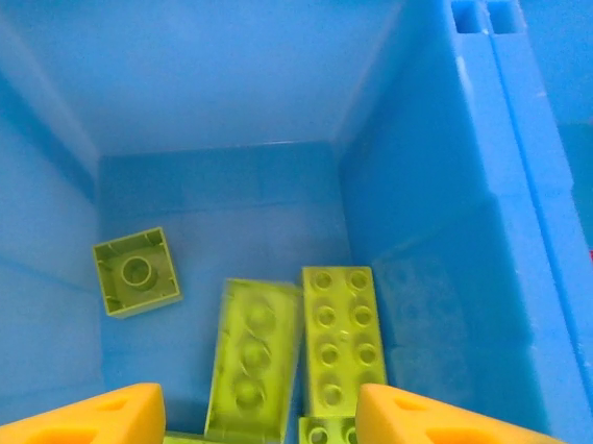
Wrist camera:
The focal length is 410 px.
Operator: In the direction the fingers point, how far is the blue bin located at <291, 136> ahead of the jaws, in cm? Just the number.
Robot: 14.5
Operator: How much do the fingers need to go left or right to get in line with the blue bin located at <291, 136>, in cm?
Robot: right 1.5
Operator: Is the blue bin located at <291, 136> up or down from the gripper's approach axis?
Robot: up
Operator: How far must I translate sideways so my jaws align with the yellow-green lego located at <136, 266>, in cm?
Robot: left 5.5
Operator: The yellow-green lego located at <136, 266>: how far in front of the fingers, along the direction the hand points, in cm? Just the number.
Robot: 9.1
